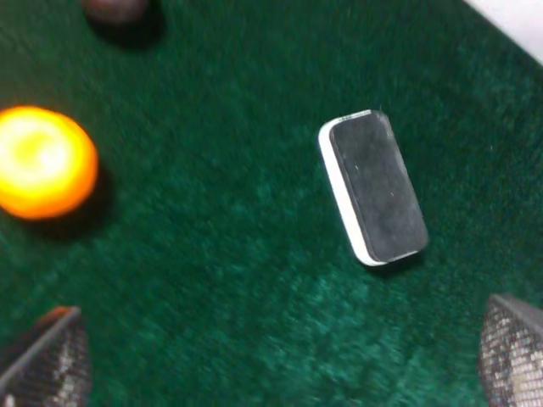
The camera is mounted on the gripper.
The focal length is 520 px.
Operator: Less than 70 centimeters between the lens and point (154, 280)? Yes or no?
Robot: Yes
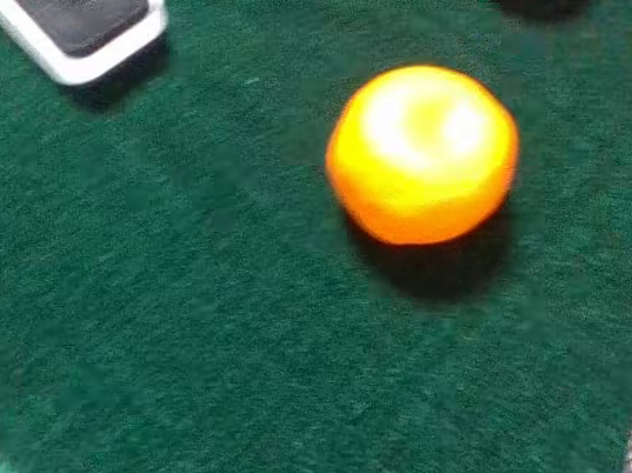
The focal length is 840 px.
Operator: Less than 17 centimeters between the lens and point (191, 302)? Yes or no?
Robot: No
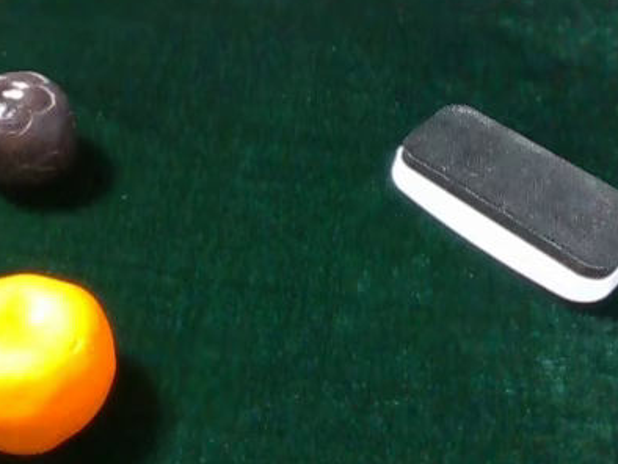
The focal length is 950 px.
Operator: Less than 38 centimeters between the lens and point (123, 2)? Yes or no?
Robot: No
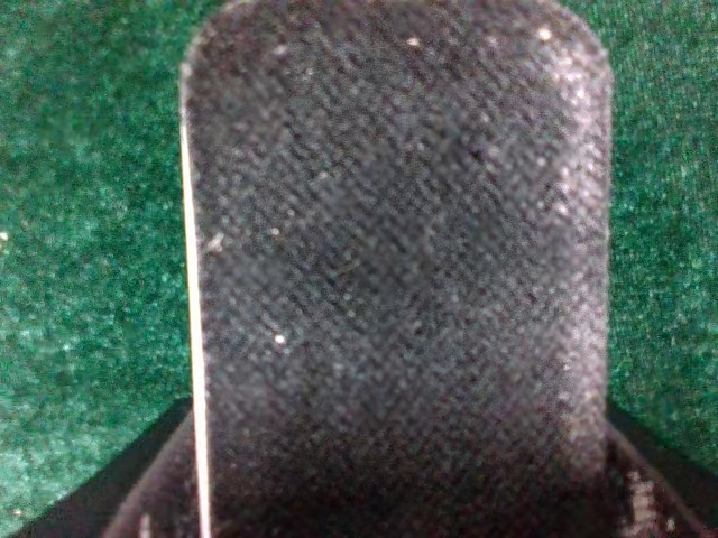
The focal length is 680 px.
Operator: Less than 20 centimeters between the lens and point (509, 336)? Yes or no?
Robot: Yes
